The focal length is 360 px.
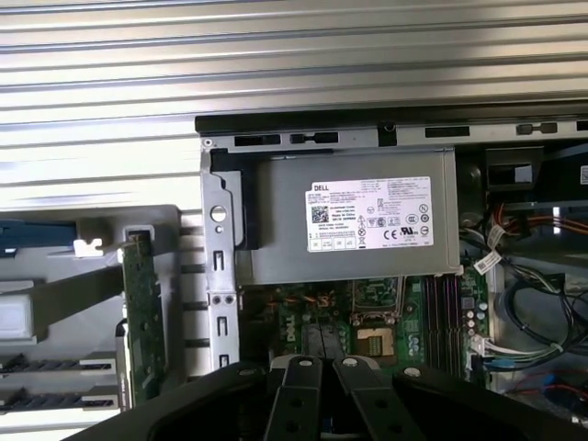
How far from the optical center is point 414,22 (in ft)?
1.217

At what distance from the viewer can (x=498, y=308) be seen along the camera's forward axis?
37.9 centimetres

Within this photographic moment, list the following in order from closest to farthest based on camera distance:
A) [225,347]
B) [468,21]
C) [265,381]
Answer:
[265,381] → [225,347] → [468,21]

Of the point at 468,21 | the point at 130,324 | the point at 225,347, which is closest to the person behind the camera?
the point at 225,347

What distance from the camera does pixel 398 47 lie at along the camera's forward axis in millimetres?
372

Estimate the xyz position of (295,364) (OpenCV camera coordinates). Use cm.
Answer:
(0.0, 4.5, 11.7)

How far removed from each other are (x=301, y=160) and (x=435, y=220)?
9.0 cm

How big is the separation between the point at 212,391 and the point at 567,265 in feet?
0.991

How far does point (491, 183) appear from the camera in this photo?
0.747ft

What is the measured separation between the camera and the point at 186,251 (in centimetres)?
37.8

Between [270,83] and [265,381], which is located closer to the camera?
[265,381]

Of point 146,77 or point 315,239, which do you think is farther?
point 146,77

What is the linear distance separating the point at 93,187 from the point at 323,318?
27.4 cm

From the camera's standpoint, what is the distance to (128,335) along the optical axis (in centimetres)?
30.1

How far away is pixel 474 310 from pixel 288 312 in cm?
18.8

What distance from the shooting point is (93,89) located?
1.228 ft

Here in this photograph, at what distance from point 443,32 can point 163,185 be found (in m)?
0.330

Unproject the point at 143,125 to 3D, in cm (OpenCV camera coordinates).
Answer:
(-15.7, -10.3, 37.5)

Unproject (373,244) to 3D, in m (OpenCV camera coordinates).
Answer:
(0.048, 0.013, 0.224)

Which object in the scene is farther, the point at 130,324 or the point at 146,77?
the point at 146,77

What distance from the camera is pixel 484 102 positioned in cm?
37.5

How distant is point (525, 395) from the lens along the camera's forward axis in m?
0.373

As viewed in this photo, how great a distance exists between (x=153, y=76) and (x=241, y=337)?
0.969ft
